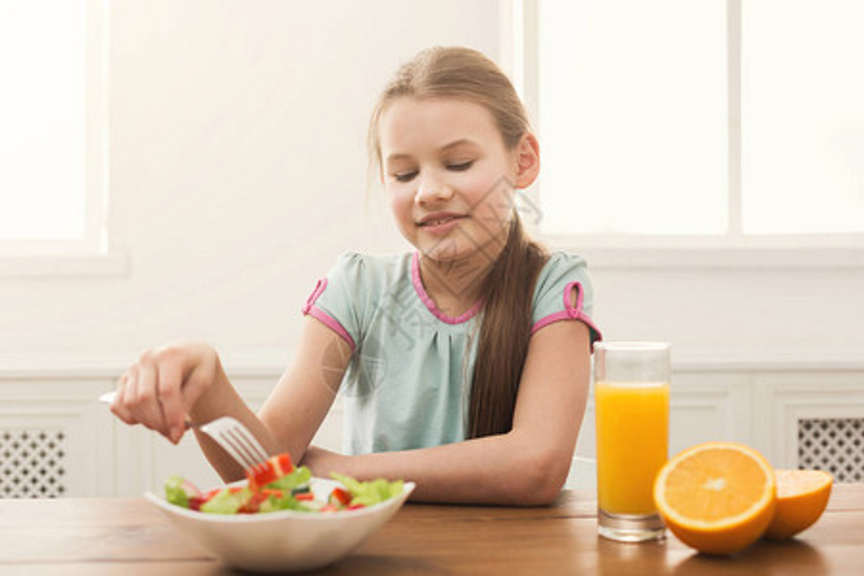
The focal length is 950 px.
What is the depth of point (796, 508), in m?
0.846
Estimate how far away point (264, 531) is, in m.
0.711
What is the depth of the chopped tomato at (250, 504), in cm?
73.9
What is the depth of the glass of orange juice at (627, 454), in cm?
85.1
